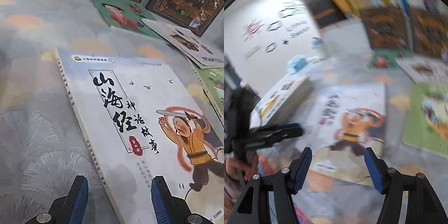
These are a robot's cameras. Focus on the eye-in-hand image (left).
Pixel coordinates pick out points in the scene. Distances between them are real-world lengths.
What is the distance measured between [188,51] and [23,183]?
365 millimetres

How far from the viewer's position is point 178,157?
0.588ft

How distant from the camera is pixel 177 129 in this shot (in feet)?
0.67

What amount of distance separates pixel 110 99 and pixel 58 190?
0.10m

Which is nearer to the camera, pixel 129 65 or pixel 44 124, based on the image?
pixel 44 124

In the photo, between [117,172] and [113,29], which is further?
[113,29]

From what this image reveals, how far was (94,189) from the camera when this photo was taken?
0.423 feet

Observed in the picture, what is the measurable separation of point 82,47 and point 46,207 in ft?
0.61

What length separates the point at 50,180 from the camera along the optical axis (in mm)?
121

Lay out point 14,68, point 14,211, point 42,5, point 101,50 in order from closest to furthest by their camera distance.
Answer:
point 14,211 → point 14,68 → point 101,50 → point 42,5

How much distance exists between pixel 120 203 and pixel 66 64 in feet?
0.47

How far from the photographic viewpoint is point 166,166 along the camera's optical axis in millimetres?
167

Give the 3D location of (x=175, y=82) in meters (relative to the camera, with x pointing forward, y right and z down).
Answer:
(0.267, 0.090, -0.043)

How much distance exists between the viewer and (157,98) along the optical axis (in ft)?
0.73

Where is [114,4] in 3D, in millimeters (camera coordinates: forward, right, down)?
(400, 4, -243)

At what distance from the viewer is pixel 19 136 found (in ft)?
0.43

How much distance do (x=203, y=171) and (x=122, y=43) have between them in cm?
20.3

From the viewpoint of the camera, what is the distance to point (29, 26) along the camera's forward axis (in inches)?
8.77

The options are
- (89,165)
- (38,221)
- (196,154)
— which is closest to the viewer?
(38,221)

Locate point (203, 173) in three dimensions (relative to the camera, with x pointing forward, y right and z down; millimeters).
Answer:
(179, 93, 61)

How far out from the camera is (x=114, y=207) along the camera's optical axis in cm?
12.6

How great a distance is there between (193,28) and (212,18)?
3.00 inches

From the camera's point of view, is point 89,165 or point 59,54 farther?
point 59,54
